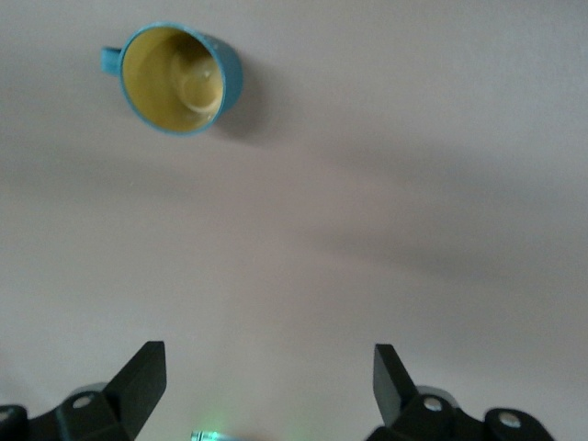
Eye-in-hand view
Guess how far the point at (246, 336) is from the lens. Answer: 49.9 cm.
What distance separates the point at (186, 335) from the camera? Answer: 50.4 cm.
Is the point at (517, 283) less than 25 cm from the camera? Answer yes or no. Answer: No.
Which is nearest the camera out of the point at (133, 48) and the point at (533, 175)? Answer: The point at (133, 48).
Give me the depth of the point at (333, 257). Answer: 43.8 cm.
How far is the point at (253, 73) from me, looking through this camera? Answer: 35.3 cm.
